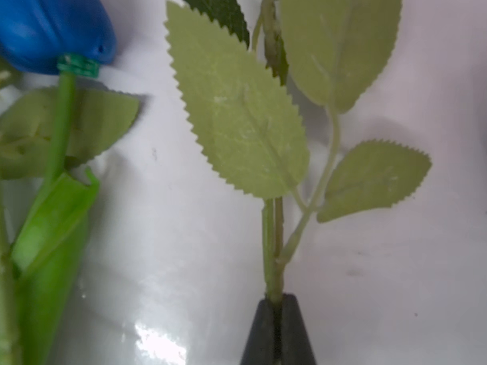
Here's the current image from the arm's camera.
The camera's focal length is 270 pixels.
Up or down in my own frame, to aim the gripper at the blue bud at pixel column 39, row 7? up
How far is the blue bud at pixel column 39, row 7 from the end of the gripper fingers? 12 centimeters
